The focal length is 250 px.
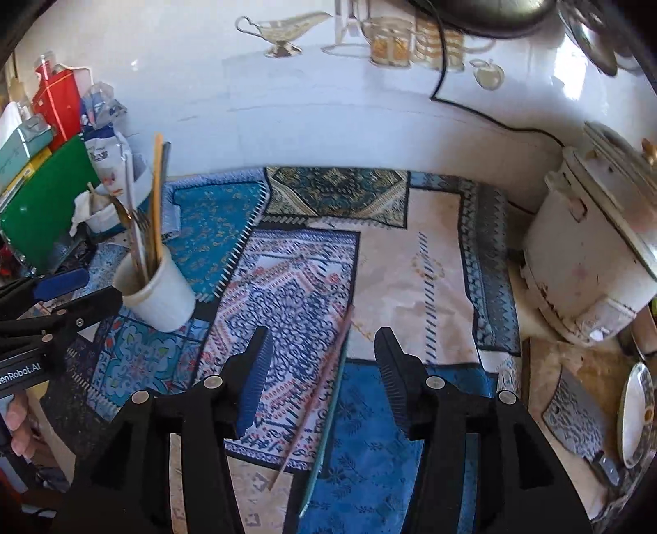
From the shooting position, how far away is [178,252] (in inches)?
15.14

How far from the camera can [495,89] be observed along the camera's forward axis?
0.714 feet

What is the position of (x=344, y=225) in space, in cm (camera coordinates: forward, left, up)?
(38.7, -3.6, 7.1)

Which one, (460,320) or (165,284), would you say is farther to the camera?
(460,320)

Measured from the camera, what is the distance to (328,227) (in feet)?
1.28

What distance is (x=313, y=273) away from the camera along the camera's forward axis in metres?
0.34

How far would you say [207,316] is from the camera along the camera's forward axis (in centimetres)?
31.1

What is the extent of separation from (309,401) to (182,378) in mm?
159

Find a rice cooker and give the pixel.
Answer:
[591, 263]

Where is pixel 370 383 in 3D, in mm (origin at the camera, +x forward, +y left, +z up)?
(253, -53, -121)

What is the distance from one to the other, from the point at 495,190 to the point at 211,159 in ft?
1.68

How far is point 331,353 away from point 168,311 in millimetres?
204

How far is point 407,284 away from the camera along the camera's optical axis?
32.2cm

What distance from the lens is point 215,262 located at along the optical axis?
36.7 cm

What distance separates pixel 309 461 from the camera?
0.675 ft

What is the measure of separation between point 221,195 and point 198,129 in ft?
0.47

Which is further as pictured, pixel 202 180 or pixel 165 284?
pixel 202 180

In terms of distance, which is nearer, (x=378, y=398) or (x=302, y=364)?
(x=378, y=398)
